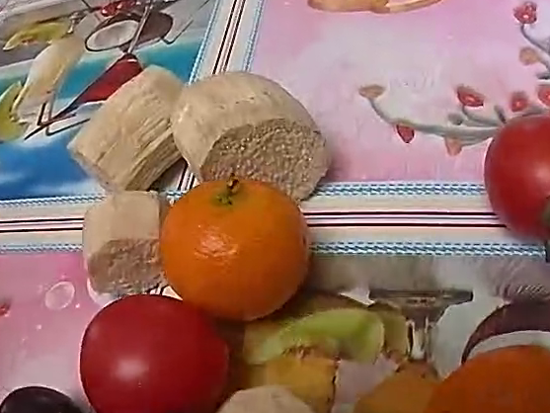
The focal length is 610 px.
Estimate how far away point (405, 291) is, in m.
0.146
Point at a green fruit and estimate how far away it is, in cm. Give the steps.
Position in the image: (347, 334)
Endpoints: (266, 336), (384, 334)
Apparent size = √((384 - 266)² + (336 - 334)²) = 118 px
True size ≈ 2.8 cm
Distance from the camera = focal length × true size / apparent size = 610 × 2.8 / 118 = 14.5 cm
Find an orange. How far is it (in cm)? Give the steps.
Position in the image: (232, 244)
Endpoints: (160, 249), (309, 249)
Apparent size = 309 - 160 = 149 px
True size ≈ 3.4 cm
Distance from the camera = focal length × true size / apparent size = 610 × 3.4 / 149 = 13.9 cm
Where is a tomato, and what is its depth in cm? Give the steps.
Position in the image: (155, 361)
Endpoints: (80, 364), (228, 364)
Apparent size = 228 - 80 = 148 px
True size ≈ 3.2 cm
Distance from the camera = focal length × true size / apparent size = 610 × 3.2 / 148 = 13.2 cm
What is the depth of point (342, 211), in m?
0.163
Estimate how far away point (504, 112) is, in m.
0.170
